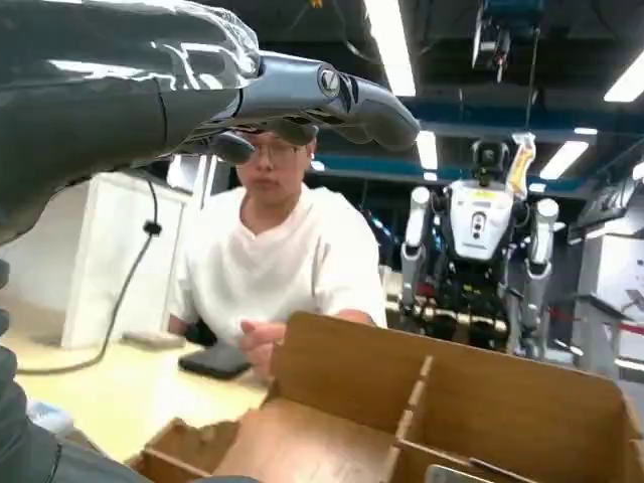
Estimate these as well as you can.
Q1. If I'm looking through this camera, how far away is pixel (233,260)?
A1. 33.9 inches

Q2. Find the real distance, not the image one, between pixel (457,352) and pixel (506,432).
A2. 2.0 inches

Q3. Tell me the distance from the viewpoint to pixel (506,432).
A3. 9.9 inches

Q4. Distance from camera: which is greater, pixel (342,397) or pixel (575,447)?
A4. pixel (342,397)

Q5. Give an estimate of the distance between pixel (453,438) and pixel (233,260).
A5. 25.8 inches

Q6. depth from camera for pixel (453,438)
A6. 10.3 inches

